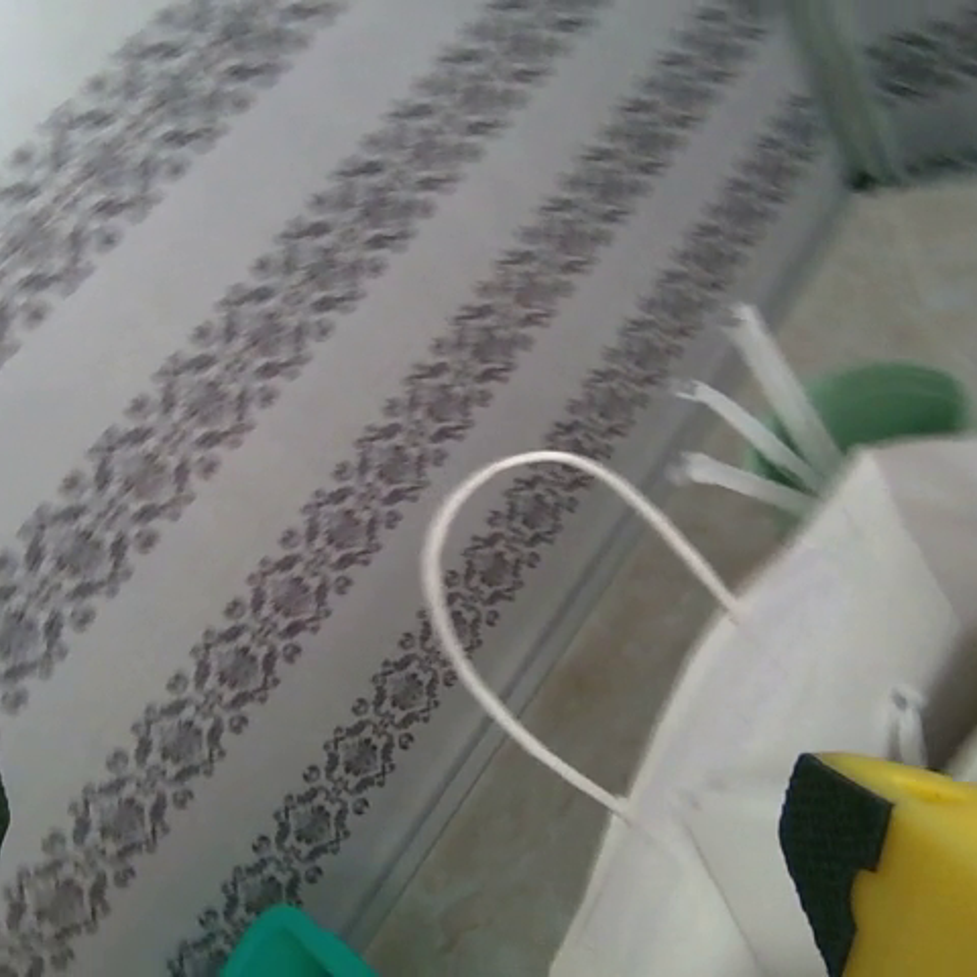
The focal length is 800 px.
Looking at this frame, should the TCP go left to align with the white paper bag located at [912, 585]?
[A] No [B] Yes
[A] No
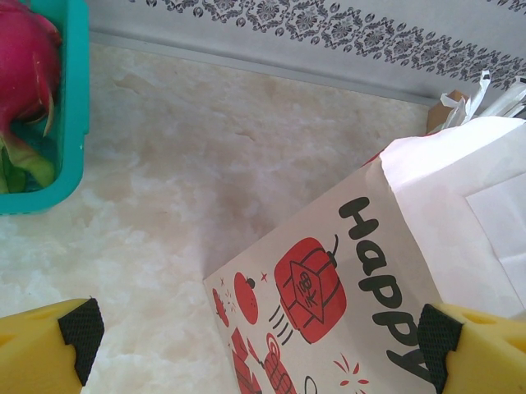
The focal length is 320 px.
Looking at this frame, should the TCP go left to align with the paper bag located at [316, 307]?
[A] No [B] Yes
[A] No
